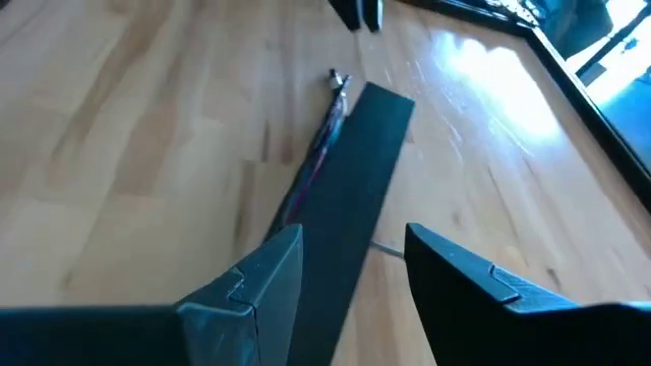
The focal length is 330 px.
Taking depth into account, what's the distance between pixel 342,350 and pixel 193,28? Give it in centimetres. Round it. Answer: approximately 36cm
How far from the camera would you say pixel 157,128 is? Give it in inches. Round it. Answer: approximately 11in
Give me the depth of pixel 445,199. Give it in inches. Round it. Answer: approximately 13in
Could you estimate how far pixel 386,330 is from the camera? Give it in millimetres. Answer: approximately 229mm
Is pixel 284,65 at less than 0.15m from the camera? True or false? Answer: false
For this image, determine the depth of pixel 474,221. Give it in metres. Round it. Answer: approximately 0.31m
